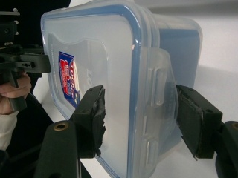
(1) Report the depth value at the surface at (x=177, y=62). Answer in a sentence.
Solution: It's 11.3 cm away.
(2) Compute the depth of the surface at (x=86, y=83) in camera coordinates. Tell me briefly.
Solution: 16.5 cm from the camera.
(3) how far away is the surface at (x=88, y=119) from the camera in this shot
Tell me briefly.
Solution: About 7.1 cm from the camera.
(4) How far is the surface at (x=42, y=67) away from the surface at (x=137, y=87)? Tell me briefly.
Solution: Roughly 17.8 cm.
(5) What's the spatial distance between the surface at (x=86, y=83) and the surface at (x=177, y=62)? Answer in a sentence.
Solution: The distance is about 9.1 cm.
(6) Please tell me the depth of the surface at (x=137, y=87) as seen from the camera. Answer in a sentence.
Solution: That's 8.0 cm.
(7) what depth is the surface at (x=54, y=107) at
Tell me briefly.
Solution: 36.5 cm from the camera.
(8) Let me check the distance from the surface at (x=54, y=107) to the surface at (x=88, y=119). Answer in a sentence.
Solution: It's about 32.3 cm.
